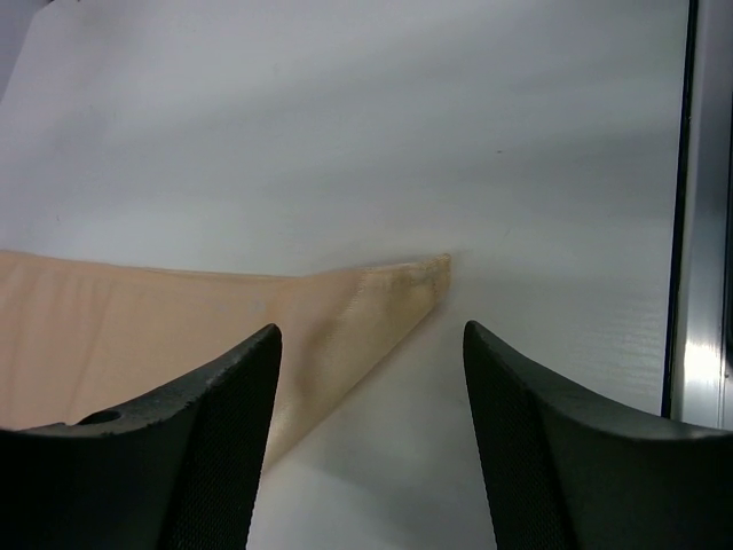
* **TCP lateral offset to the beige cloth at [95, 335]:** left: 17.3 centimeters
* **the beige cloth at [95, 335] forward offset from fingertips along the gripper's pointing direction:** 7.1 centimeters
